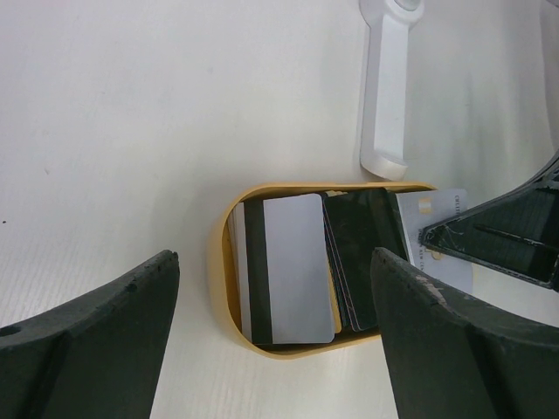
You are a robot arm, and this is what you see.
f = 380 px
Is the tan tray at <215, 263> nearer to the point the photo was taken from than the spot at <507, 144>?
yes
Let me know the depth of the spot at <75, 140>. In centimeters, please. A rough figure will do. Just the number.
23
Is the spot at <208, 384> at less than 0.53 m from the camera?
yes
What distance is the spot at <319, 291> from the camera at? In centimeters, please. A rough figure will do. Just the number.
22
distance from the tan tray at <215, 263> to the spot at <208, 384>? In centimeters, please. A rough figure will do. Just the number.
7
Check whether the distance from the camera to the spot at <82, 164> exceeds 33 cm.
no
